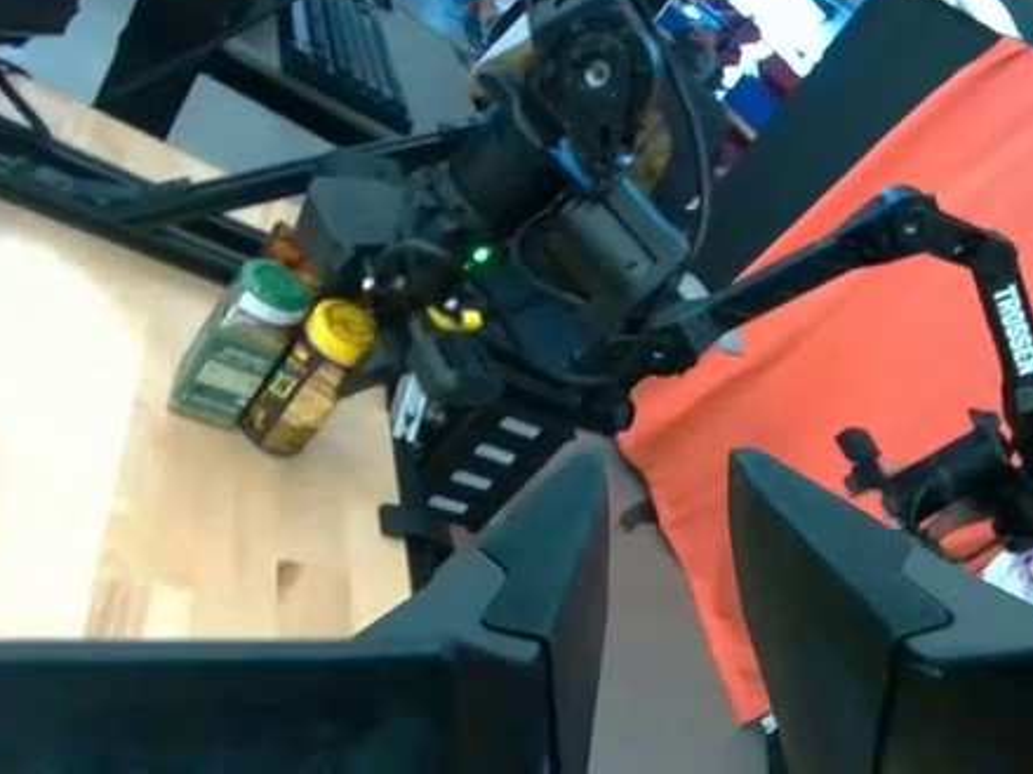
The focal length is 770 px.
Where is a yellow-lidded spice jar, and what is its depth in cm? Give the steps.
Location: (290, 408)
Endpoints: (263, 448), (359, 306)
Apparent size = √((359 - 263)² + (448 - 306)²) = 171 px
True size ≈ 11.7 cm
Depth = focal length · true size / apparent size = 770 · 11.7 / 171 = 52.7 cm
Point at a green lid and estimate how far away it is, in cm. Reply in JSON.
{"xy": [269, 281], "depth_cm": 46.1}
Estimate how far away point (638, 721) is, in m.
1.80
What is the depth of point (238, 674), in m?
0.04
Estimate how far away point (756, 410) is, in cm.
229.5
